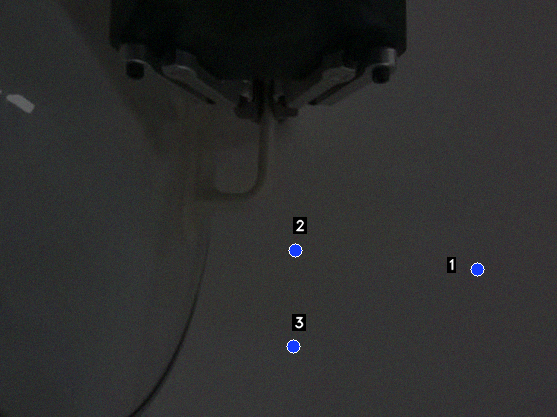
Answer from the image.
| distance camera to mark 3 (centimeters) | 48.8 |
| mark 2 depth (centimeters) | 54.2 |
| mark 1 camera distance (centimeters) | 50.1 |
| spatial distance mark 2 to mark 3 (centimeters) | 13.0 |
